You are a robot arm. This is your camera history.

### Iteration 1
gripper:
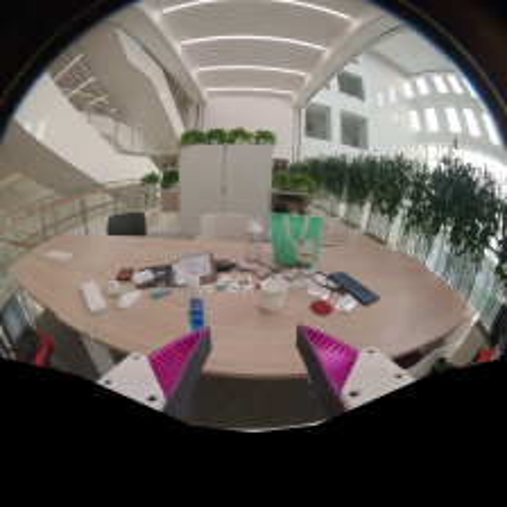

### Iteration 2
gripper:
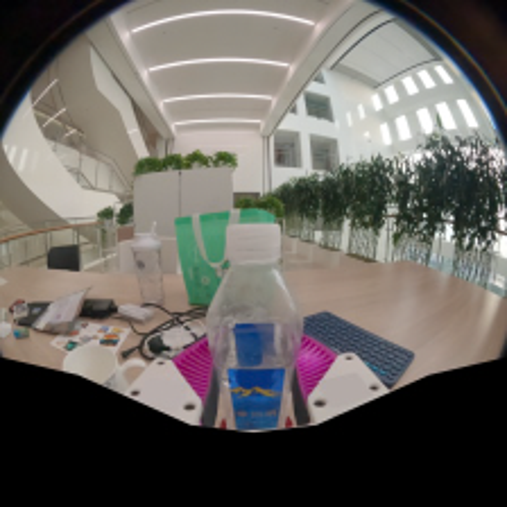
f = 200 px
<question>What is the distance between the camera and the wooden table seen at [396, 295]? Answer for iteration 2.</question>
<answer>21.5 inches.</answer>
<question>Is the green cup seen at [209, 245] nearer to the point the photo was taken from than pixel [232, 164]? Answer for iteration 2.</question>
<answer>yep</answer>
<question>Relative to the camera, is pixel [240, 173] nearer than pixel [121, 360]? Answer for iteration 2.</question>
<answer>nope</answer>
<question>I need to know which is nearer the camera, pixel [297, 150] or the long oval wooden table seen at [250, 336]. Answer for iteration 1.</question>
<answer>The nearer one is the long oval wooden table seen at [250, 336].</answer>
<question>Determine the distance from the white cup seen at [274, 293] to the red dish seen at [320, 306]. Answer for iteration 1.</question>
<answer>Straight line: 8.5 inches.</answer>
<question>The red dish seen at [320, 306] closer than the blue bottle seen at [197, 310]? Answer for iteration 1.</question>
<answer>nope</answer>
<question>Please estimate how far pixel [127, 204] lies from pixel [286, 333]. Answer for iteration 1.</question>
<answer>The distance is about 206.8 inches.</answer>
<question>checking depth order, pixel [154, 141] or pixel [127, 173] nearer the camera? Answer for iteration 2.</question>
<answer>Pixel [127, 173] is in front.</answer>
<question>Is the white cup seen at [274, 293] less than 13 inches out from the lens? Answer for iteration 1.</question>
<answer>nope</answer>
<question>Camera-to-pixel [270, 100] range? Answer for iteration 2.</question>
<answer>Pixel [270, 100] sits about 225.2 inches away.</answer>
